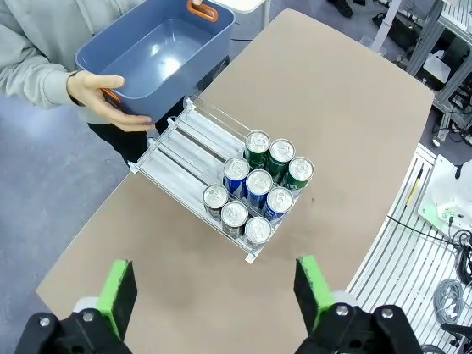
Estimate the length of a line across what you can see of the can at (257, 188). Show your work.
Physical size ≈ 4.7 cm
Edges: (245, 182), (267, 193)
Size in pixels = sqrt((267 - 245)^2 + (193 - 182)^2) = 25 px
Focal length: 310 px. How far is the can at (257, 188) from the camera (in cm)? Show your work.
Depth = focal length * physical size / size in pixels = 310 * 4.7 / 25 = 58.3 cm
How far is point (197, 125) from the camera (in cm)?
78.9
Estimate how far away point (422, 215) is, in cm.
79.3
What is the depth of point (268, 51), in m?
0.884
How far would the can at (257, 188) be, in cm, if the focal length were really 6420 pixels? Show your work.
Depth = focal length * physical size / size in pixels = 6420 * 4.7 / 25 = 1207.0 cm
